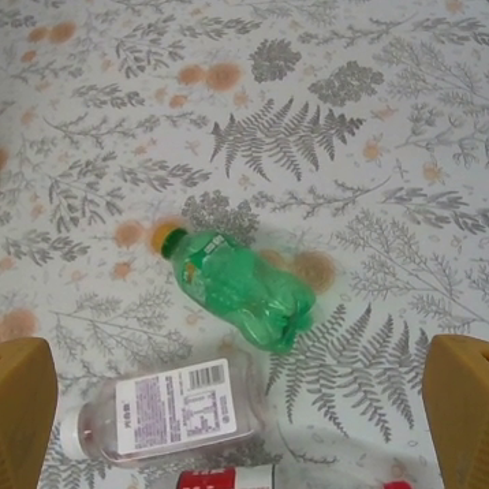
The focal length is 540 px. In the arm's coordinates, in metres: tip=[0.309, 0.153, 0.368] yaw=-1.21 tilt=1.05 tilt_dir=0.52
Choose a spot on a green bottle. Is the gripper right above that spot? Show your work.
Green bottle: pixel (242, 290)
Spot straight below the gripper: (374, 471)
Gap right in the picture ~ -0.081 m
Gap up in the picture ~ 0.123 m
Picture right, in the arm's axes = (cos(yaw), sin(yaw)) = (cos(-1.21), sin(-1.21)) = (0.353, -0.936)
Picture up, in the arm's axes = (-sin(yaw), cos(yaw)) = (0.936, 0.353)
Move = gap right * picture right + gap up * picture up = -0.081 * (0.353, -0.936) + 0.123 * (0.936, 0.353) = (0.087, 0.119) m
Target = tip + move = (0.309, 0.153) + (0.087, 0.119) = (0.396, 0.272) m
Distance to move = sqrt(0.087**2 + 0.119**2) = 0.147 m
Lined up (within 0.02 m)? 0.147 >= 0.02, so no
